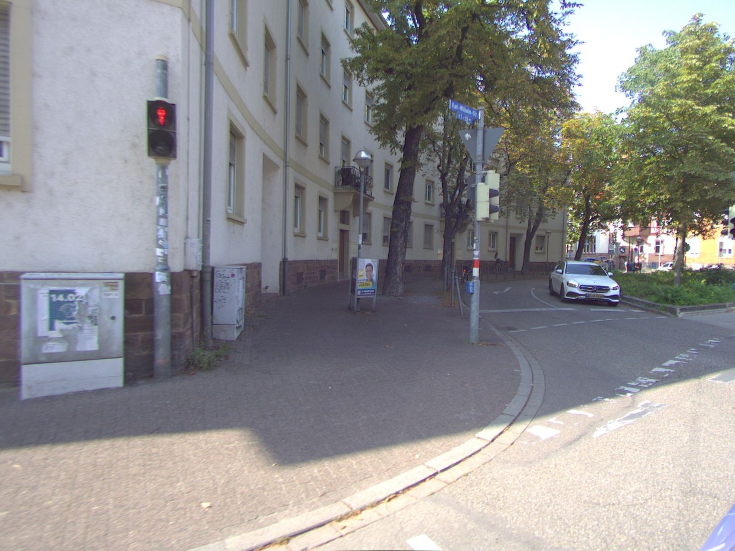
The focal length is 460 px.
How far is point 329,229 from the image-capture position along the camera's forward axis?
19.1m

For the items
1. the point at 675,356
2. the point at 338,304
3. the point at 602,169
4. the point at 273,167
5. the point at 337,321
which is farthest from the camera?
the point at 602,169

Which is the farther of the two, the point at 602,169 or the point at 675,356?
the point at 602,169

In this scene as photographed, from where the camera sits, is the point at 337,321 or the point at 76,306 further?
the point at 337,321

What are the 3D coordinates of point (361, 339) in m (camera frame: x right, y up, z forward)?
(-0.10, -1.02, 7.55)

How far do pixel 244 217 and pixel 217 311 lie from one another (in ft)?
8.84

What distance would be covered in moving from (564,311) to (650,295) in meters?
4.99

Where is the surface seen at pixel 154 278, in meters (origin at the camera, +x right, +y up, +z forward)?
(-2.27, -0.03, 4.99)

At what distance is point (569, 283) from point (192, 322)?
13.5 m

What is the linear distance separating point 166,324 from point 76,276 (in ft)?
3.10

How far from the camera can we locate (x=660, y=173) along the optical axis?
20473 millimetres

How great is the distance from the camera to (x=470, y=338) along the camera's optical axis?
829 centimetres

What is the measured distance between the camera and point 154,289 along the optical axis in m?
4.98

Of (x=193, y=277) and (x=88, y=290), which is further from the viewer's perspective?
(x=193, y=277)

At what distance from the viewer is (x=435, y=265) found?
108ft

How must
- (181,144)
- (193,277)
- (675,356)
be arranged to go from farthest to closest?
(675,356) → (193,277) → (181,144)

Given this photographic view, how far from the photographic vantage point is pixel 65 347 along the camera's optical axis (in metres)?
4.41

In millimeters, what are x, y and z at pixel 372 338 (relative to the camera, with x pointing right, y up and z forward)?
(95, -1030, 7748)

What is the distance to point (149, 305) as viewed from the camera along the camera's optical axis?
5.02 meters

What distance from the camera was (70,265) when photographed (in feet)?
15.5

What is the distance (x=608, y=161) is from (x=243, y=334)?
102 feet

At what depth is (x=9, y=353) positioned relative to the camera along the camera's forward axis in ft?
14.8

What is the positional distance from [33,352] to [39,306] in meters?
0.41
